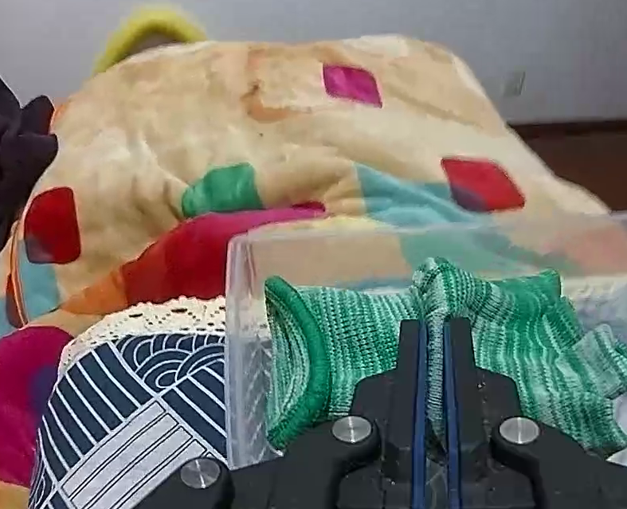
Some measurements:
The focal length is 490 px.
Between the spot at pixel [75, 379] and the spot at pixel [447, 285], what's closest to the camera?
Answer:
spot at pixel [447, 285]
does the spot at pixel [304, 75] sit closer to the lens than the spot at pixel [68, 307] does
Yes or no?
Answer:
no
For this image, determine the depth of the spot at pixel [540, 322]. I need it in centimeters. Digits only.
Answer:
11.5
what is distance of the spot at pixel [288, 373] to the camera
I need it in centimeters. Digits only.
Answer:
12.0
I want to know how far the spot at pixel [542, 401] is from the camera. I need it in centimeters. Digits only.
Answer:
9.9
